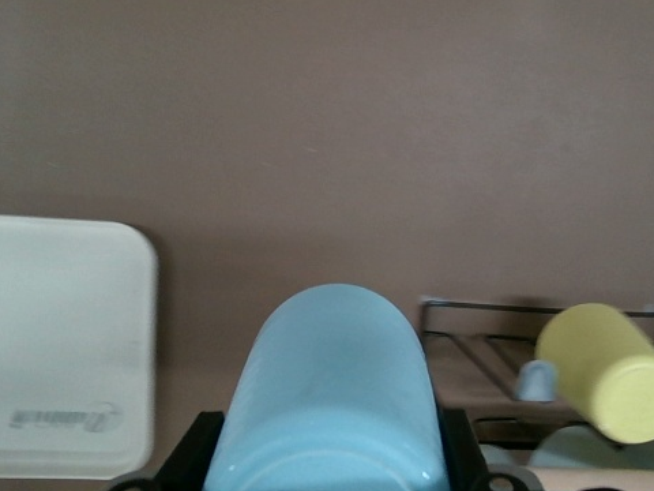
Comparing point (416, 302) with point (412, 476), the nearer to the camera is point (412, 476).
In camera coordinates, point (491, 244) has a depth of 45.4cm.
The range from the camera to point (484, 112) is 43.9cm.
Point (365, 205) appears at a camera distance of 44.9cm.
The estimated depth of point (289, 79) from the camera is 43.5cm.
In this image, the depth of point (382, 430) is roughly 12.2cm.
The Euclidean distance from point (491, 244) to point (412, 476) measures 36.3cm.
